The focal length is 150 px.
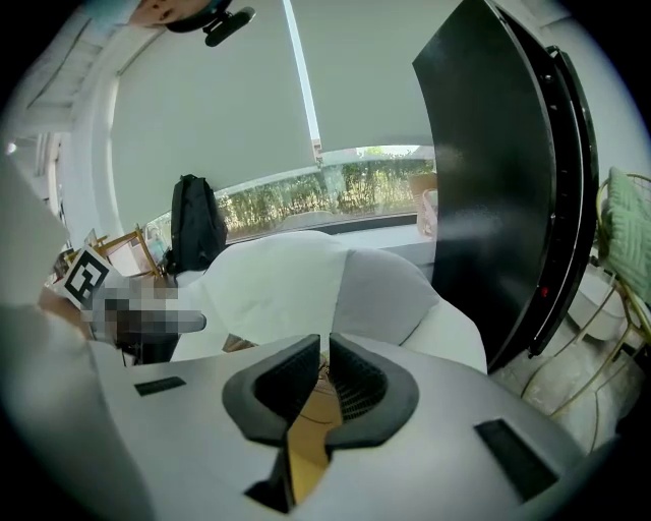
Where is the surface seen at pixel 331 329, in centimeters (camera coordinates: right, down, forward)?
(2.0, 20.0, 39.7)

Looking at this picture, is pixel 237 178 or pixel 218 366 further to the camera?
pixel 237 178

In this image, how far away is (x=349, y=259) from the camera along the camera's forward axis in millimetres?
413

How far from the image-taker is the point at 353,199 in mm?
813

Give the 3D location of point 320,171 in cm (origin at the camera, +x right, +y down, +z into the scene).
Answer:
(-1.5, -44.1, 73.1)

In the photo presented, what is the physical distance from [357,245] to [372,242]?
0.065 metres

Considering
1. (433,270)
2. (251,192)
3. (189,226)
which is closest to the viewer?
(433,270)

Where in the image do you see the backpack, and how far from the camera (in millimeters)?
(194, 235), 621 millimeters

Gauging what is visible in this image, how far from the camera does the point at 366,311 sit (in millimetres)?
342

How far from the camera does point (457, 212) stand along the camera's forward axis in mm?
348

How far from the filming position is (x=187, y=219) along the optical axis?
0.613 metres

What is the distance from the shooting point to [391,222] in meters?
0.767

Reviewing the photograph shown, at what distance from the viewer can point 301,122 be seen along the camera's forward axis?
22.02 inches

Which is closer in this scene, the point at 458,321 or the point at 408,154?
the point at 458,321

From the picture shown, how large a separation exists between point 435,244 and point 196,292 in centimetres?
85.4

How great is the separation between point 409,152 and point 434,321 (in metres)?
0.793

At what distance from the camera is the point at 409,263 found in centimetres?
35.8

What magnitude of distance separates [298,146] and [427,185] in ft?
1.943
